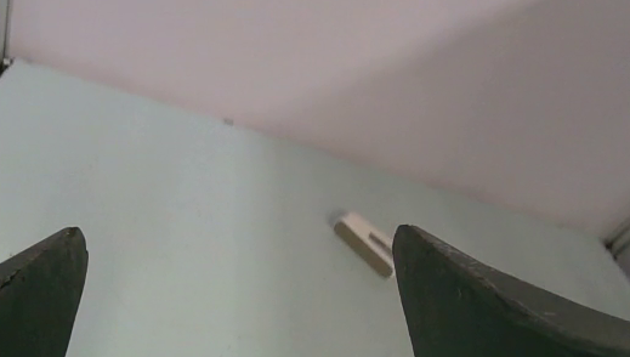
Which sits in front relative to the camera, pixel <39, 287> or pixel <249, 284>? Pixel <39, 287>
Report the point-to-point distance between pixel <64, 203> and pixel <307, 301>. Approximately 30.5 centimetres
When you look at this photo, can you tell me which of the two, pixel <543, 177> or pixel <372, 100>, is positioned farther away from the camera that took it? Pixel <543, 177>
Estimate the distance that separates pixel <249, 284> and pixel <39, 287>. Approximately 50.4 centimetres
If you stretched a string from pixel <372, 100> straight to pixel <543, 177>, how long would it be? Approximately 37.4 centimetres
I'd like the distance from the camera to pixel <64, 203>. Approximately 56.6 centimetres
